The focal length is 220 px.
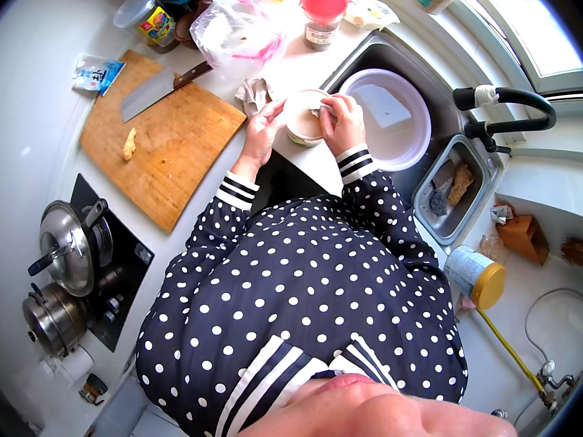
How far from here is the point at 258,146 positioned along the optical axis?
1.154 ft

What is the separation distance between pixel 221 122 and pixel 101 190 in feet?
1.572

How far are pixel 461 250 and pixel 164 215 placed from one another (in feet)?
2.788

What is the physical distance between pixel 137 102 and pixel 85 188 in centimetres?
38.7

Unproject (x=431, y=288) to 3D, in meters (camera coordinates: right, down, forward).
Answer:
(0.199, 0.096, 0.259)

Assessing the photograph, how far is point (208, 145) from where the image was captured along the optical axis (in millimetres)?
464

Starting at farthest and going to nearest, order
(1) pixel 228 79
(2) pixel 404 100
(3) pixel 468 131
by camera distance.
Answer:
(2) pixel 404 100
(3) pixel 468 131
(1) pixel 228 79

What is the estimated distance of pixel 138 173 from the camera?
18.81 inches

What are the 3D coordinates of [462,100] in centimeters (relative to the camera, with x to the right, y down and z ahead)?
(33.5, -22.6, 29.0)

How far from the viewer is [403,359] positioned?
0.164 m

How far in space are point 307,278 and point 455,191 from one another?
0.677 metres

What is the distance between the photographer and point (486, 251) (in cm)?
50.9

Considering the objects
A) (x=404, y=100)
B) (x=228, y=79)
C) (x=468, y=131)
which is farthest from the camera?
(x=404, y=100)

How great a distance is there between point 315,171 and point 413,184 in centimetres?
49.3

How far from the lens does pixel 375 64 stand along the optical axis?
68.1 centimetres

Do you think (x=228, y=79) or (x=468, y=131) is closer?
(x=228, y=79)

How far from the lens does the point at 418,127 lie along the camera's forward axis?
0.626m

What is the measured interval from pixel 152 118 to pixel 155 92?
0.238 feet

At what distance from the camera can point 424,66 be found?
464 mm

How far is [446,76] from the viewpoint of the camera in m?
0.446

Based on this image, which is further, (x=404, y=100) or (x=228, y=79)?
(x=404, y=100)

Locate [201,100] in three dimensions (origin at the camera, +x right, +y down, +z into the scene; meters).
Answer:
(-0.206, -0.280, 0.442)
